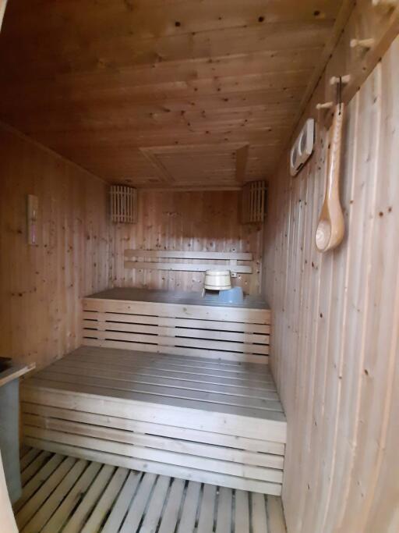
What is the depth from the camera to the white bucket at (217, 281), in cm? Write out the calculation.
Edge pixels: (204, 280), (231, 280)
True size across the line of sight ≈ 29.4 cm
Size in the image = 231 − 204 = 27 px
Focal length ≈ 230 px
Distance from the camera = focal length × true size / size in the image = 230 × 29.4 / 27 = 250.4 cm
